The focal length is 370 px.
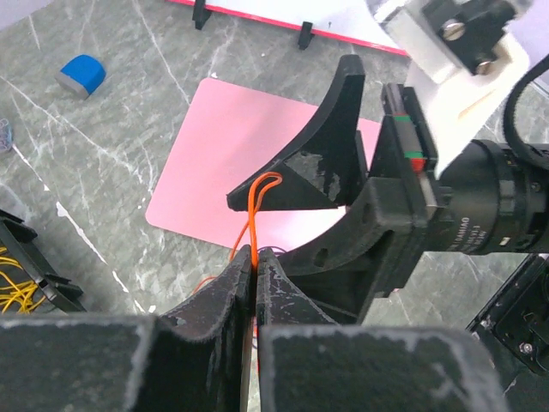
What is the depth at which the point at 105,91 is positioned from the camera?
0.495 metres

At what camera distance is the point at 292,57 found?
528 mm

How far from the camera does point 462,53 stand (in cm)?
11.9

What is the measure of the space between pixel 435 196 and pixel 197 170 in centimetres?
36.3

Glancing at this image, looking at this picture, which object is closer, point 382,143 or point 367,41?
point 382,143

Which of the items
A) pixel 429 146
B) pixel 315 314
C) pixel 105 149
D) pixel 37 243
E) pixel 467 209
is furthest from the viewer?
pixel 105 149

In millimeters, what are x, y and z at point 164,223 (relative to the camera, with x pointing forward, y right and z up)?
(437, -130, -21)

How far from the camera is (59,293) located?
0.343m

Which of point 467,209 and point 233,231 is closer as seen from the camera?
point 467,209

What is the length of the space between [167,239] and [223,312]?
0.374 m

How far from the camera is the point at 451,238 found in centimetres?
17.3

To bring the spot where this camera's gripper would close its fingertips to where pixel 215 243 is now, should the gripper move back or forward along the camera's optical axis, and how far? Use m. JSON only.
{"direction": "forward", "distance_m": 0.285}

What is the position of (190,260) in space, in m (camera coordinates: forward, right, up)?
(0.428, -0.098, -0.063)

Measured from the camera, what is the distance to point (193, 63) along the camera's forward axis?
1.692 ft

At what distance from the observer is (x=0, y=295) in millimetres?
392

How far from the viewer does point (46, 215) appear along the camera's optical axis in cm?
43.6

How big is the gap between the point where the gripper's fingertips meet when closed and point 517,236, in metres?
0.122

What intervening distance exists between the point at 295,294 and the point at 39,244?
0.433 m

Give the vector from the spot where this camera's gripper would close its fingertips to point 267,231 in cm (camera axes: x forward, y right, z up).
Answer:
(29.3, -0.2, -1.2)

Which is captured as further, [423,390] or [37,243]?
[37,243]

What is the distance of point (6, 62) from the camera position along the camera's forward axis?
501 mm

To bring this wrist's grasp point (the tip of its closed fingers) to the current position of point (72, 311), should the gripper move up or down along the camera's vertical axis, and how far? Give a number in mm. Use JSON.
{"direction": "down", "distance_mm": 81}

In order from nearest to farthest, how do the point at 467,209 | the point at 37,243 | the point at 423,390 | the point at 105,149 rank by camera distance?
the point at 423,390, the point at 467,209, the point at 37,243, the point at 105,149

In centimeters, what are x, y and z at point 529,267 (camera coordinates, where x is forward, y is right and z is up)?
(44.5, 30.9, -7.4)

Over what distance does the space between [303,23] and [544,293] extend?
0.443 metres

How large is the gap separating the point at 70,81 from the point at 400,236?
0.490 m

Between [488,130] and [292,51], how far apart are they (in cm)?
29.4
